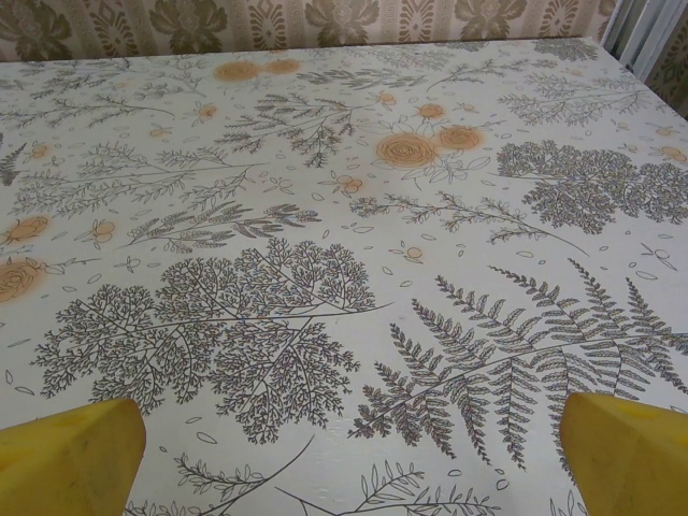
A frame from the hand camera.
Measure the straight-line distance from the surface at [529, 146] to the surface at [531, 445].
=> It's about 20.4 cm.
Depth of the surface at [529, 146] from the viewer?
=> 28.8 cm or so.
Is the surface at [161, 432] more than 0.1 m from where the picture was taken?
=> Yes
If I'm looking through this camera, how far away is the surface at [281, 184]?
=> 26.3 cm.
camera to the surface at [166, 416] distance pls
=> 16.8 cm.
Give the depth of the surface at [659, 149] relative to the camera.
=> 28.4 cm, roughly.
